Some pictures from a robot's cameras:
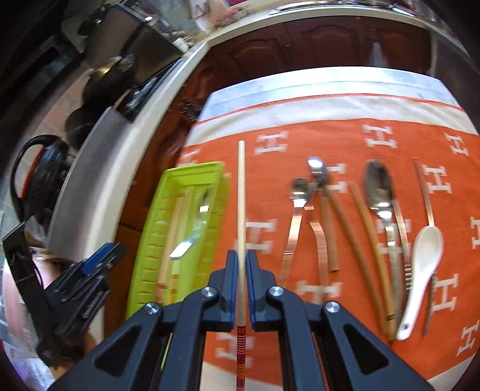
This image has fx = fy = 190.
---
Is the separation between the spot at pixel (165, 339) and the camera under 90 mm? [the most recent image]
yep

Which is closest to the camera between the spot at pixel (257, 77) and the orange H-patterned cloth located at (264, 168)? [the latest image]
the orange H-patterned cloth located at (264, 168)

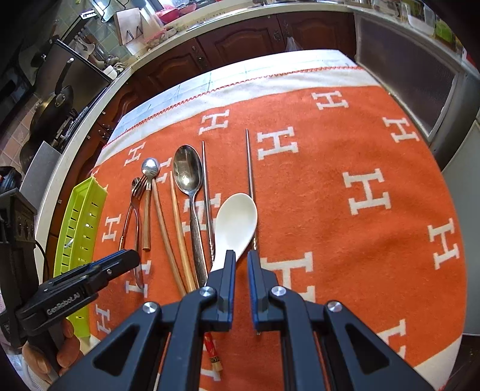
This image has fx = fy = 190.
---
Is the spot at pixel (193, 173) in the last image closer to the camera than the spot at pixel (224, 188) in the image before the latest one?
yep

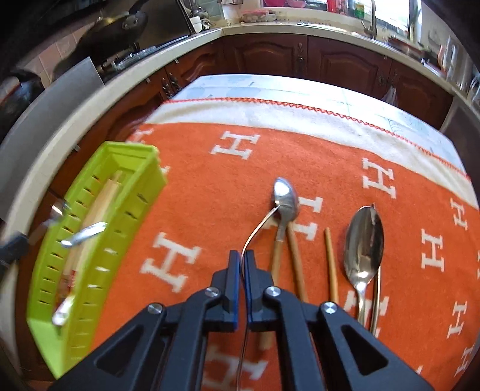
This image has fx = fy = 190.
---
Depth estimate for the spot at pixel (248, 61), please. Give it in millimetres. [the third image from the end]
~645 mm

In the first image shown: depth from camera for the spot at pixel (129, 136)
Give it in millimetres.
~354 mm

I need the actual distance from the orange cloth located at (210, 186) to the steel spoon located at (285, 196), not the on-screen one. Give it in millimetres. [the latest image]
~76 mm

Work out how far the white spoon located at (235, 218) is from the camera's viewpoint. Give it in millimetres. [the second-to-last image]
~164 mm

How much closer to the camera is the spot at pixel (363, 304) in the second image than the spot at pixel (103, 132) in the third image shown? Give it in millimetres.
165 mm

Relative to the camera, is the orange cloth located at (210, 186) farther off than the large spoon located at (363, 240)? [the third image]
yep

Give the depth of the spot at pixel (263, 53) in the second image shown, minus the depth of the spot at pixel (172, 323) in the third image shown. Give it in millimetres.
553 mm

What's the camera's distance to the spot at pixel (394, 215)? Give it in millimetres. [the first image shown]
~157 mm

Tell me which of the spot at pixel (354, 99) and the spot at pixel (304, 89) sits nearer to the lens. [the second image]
the spot at pixel (354, 99)

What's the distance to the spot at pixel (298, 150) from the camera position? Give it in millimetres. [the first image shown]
~247 mm

